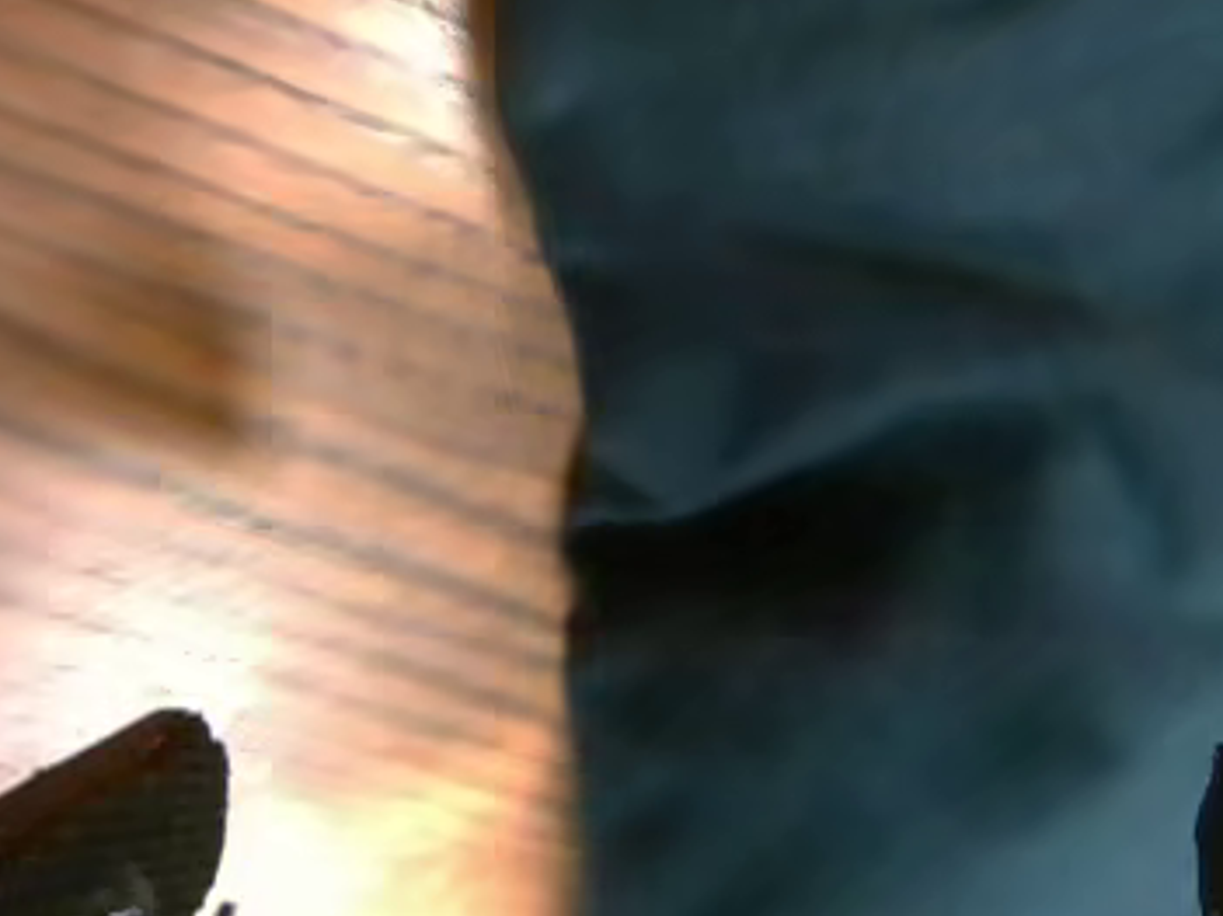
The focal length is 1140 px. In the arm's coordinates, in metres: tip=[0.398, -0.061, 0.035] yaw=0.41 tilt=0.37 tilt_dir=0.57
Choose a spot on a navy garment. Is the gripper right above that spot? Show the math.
Navy garment: pixel (1172, 116)
Spot straight below the gripper: (588, 539)
Gap right in the picture: about 0.057 m
Gap up in the picture: about 0.048 m
Picture right, in the arm's axes = (cos(yaw), sin(yaw)) = (cos(0.41), sin(0.41)) = (0.917, 0.399)
Picture up, in the arm's axes = (-sin(yaw), cos(yaw)) = (-0.399, 0.917)
Move = gap right * picture right + gap up * picture up = 0.057 * (0.917, 0.399) + 0.048 * (-0.399, 0.917) = (0.033, 0.067) m
Goal = tip + move = (0.398, -0.061) + (0.033, 0.067) = (0.431, 0.006) m
Length of the move = sqrt(0.033^2 + 0.067^2) = 0.075 m
Lined up (within 0.02 m)? 0.075 >= 0.02, so no
